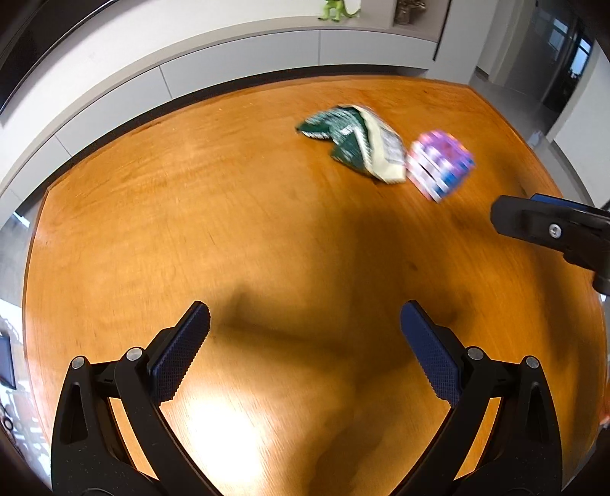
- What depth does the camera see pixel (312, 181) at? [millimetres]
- Maybe 178 millimetres.
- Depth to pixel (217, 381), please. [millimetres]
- Its depth is about 118 millimetres.
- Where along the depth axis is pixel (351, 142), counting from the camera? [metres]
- Around 0.160 metres.
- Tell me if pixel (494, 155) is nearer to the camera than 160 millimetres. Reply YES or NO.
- NO
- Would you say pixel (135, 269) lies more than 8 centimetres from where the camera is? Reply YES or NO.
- YES
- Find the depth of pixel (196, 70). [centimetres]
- Depth: 64.6 centimetres.
